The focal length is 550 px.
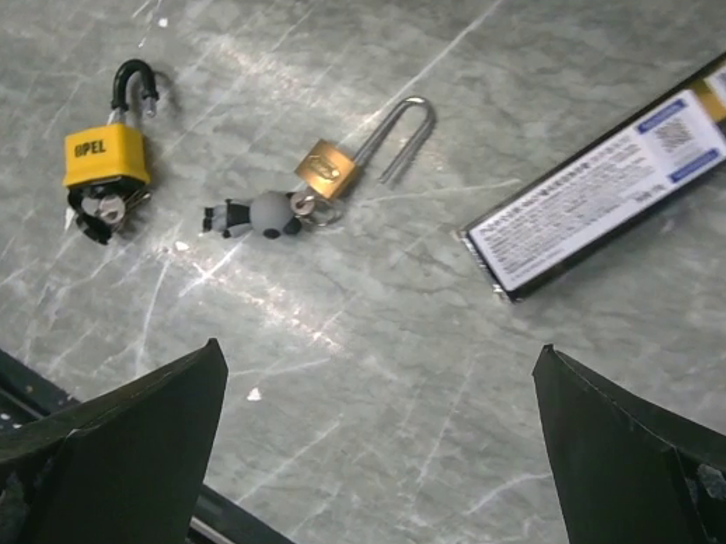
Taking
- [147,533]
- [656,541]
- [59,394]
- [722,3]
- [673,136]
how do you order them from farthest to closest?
1. [59,394]
2. [722,3]
3. [673,136]
4. [147,533]
5. [656,541]

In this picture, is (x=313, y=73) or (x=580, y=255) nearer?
(x=580, y=255)

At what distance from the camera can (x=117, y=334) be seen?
381 mm

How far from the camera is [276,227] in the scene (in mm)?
325

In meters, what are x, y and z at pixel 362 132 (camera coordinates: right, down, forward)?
(0.000, -0.083, 0.331)

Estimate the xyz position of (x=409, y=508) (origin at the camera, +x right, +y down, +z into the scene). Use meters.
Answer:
(0.029, 0.144, 0.330)

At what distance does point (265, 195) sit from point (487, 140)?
132 mm

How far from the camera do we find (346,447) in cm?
33.9

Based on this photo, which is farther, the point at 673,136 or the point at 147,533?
the point at 673,136

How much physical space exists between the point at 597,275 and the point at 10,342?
1.310 ft

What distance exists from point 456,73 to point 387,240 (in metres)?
0.103

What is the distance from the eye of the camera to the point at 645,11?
11.33 inches

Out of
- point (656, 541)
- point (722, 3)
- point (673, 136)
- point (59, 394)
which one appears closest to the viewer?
point (656, 541)

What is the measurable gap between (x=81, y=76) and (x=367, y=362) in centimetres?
26.9

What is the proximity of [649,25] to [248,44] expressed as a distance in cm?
23.1

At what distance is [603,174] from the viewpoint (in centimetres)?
25.8

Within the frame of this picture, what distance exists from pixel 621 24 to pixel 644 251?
4.83 inches

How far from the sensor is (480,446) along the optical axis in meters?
0.317

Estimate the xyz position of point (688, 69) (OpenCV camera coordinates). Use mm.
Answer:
(172, -107, 283)

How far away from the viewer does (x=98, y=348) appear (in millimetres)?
385

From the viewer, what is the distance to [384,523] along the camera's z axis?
334 millimetres

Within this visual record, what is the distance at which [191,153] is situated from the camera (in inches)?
14.23

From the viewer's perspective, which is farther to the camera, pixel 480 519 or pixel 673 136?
pixel 480 519
